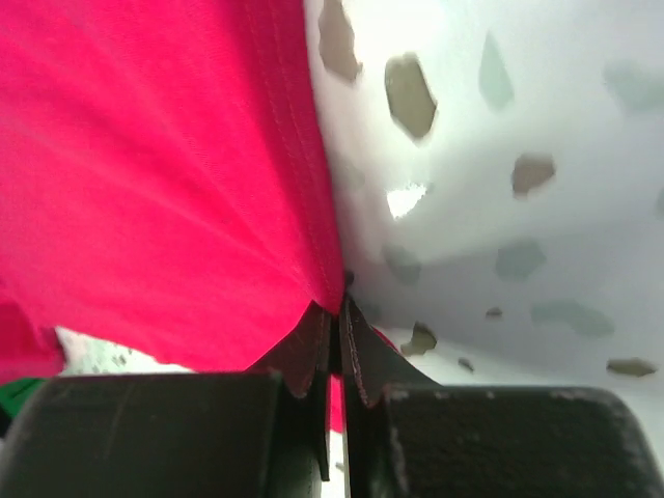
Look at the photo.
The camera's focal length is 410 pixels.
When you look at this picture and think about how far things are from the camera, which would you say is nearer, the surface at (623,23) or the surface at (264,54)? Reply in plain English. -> The nearer one is the surface at (623,23).
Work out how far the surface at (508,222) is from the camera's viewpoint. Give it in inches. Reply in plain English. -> Approximately 4.1 inches.
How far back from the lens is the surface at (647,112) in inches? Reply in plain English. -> About 3.1 inches from the camera.
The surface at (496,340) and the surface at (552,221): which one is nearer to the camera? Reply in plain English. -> It looks like the surface at (552,221) is nearer.
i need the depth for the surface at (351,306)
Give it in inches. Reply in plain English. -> I'd say 5.1 inches.
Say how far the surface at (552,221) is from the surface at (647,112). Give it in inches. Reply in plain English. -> 1.1 inches or so.
